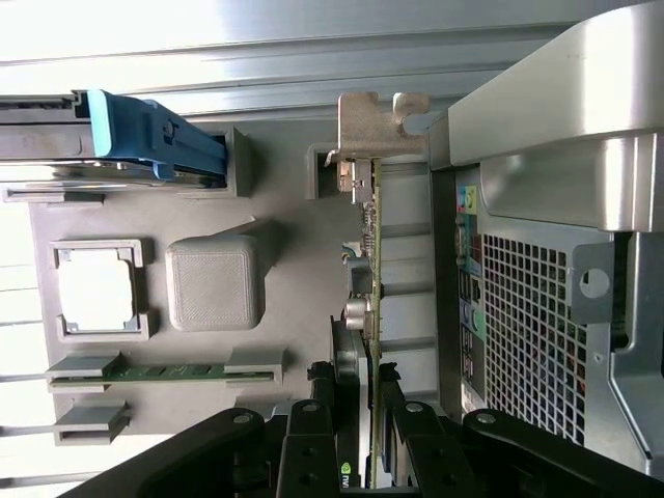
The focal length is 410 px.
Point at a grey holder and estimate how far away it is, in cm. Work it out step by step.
Pixel: (215, 272)
Opposite edges: (167, 278), (266, 274)
Apparent span = √((266 - 167)² + (278 - 274)²) = 99 px
Physical span ≈ 3.0 cm
Depth = focal length · physical span / apparent span = 410 · 3.0 / 99 = 12.4 cm
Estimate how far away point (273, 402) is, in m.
0.280
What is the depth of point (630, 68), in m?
0.099
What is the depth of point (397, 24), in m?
0.254
